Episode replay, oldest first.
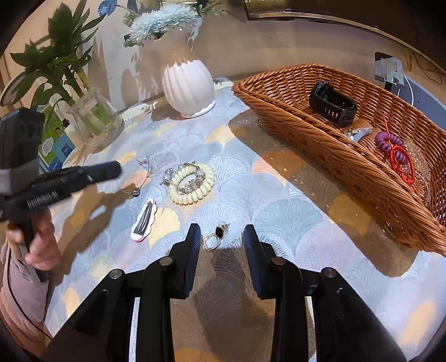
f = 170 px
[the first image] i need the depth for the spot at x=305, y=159 approx. 17.0 cm
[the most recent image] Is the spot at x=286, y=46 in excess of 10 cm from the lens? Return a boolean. true
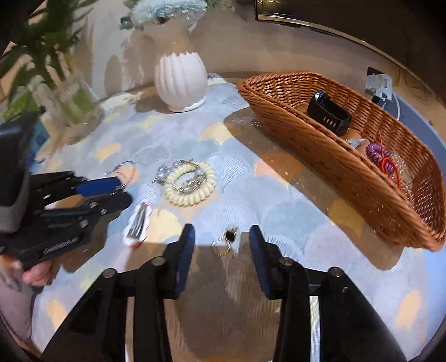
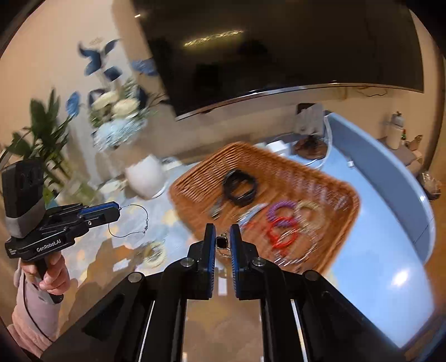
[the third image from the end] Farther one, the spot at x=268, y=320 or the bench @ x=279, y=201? the bench @ x=279, y=201
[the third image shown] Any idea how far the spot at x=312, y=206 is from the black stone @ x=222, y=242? approx. 18.8 cm
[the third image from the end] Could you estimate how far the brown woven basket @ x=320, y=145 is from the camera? approx. 10.4 cm
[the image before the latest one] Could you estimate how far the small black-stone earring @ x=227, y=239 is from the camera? approx. 13.8 cm
